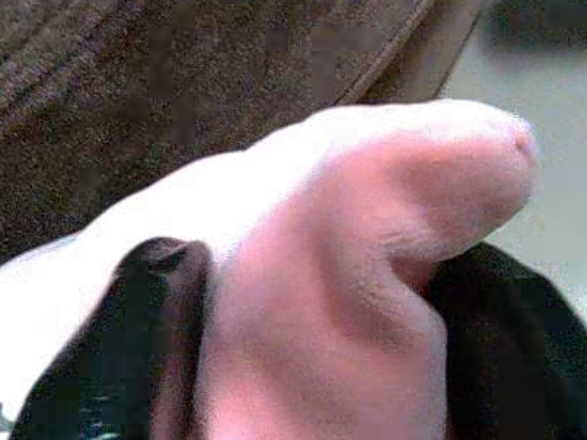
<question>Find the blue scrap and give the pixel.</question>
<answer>The camera can't see the blue scrap from here.</answer>
